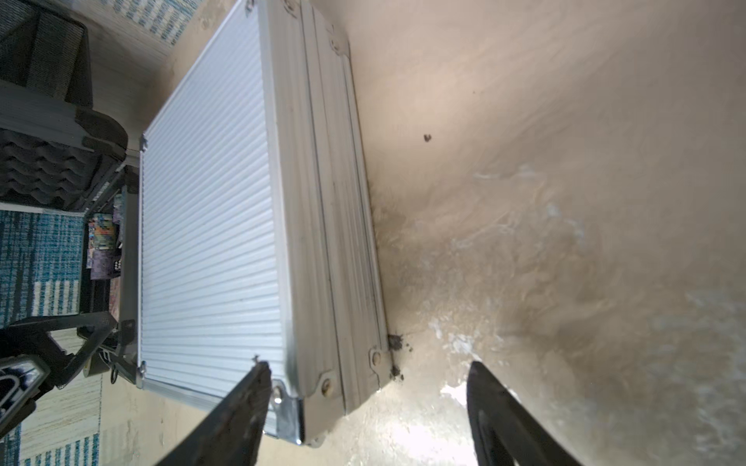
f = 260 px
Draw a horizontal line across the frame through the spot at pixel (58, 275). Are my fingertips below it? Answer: Yes.
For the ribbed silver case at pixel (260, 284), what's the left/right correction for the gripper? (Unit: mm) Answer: About 53 millimetres left, I think.
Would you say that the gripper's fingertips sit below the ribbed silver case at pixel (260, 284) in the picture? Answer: Yes.
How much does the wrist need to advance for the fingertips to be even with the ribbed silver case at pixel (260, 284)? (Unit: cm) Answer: Roughly 3.9 centimetres ahead of the tips.
